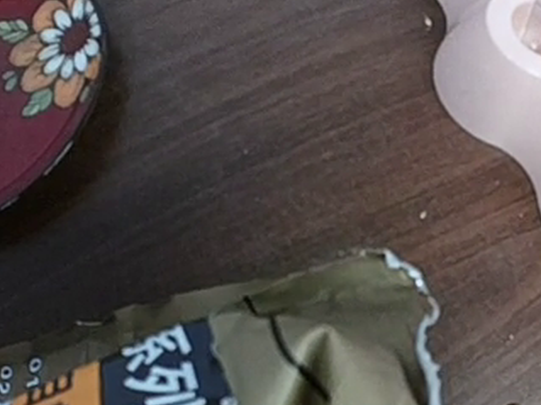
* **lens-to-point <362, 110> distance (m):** 0.281
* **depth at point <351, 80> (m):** 0.287
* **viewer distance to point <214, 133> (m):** 0.280
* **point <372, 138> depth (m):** 0.276
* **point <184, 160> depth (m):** 0.276
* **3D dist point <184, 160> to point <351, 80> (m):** 0.093
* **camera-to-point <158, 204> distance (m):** 0.270
